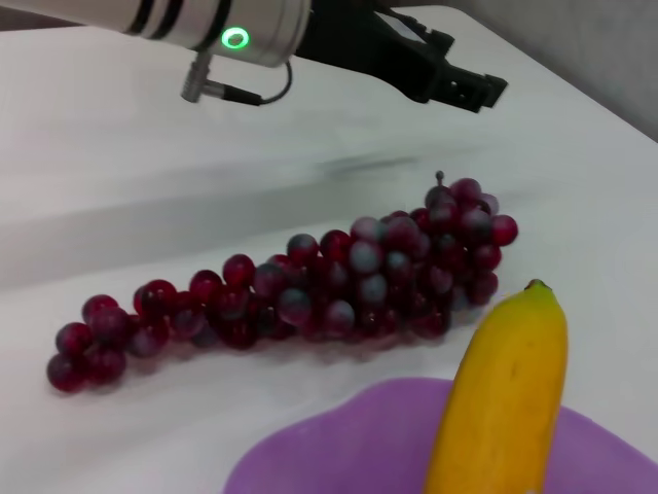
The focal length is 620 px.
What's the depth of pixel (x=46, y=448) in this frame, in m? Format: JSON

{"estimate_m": 0.299}

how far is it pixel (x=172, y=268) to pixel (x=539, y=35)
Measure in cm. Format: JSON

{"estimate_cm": 54.4}

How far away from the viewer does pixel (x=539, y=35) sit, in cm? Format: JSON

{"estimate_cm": 73.3}

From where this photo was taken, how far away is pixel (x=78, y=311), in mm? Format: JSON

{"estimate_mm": 365}

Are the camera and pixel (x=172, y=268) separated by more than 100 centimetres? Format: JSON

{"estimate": false}

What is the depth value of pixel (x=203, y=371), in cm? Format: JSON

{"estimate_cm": 34.4}

